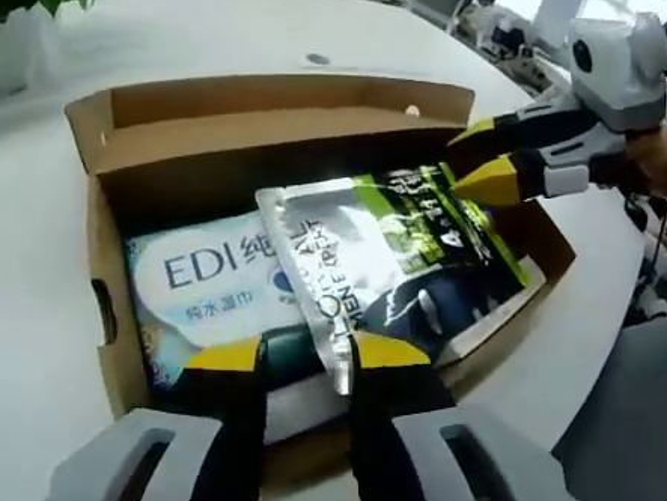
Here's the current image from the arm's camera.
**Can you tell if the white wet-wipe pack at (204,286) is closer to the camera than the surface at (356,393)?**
No.

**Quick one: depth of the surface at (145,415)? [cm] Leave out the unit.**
6.1

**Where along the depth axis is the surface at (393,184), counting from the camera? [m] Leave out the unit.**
0.212

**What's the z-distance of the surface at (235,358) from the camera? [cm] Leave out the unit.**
9.5

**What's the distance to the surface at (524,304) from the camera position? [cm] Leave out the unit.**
19.2

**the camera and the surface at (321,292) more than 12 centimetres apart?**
Yes.

